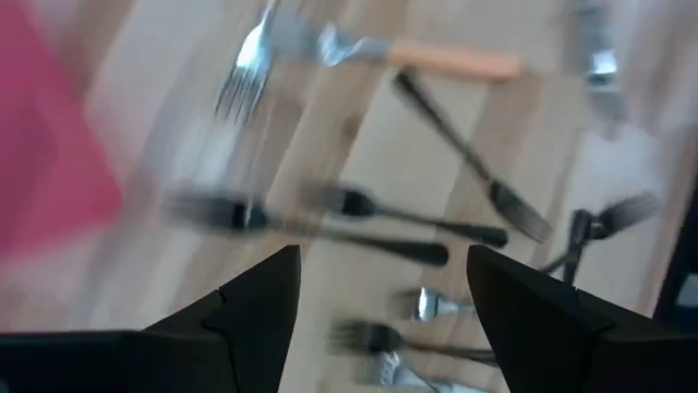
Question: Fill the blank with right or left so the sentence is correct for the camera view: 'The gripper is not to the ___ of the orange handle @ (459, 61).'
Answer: right

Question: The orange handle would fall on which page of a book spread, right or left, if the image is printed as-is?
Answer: right

